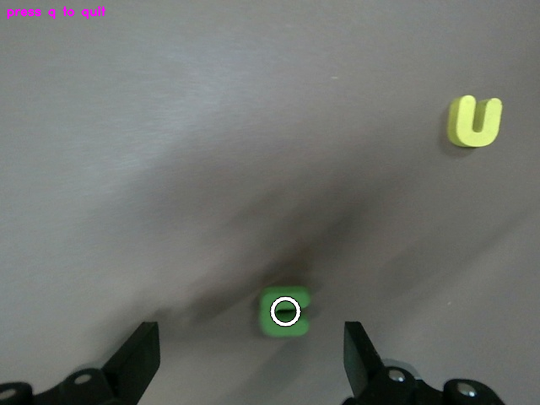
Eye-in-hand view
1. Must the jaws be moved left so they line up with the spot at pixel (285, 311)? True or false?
False.
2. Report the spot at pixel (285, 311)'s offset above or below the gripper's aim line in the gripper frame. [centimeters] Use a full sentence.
In the wrist camera image, the vertical offset of the spot at pixel (285, 311) from the gripper's pointing line is 0.9 cm up.
